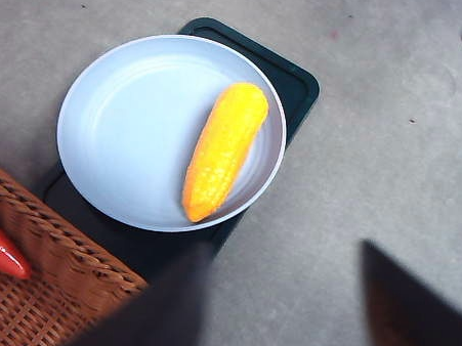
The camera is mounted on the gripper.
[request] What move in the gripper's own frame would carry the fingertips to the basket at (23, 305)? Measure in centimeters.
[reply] left: 20.4; down: 17.5; forward: 19.0
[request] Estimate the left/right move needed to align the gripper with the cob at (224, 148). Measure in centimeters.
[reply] left: 5.6
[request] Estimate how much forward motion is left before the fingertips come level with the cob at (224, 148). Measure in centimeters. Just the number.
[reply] 29.0
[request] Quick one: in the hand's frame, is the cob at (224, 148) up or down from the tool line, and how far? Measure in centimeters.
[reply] down: 8.4
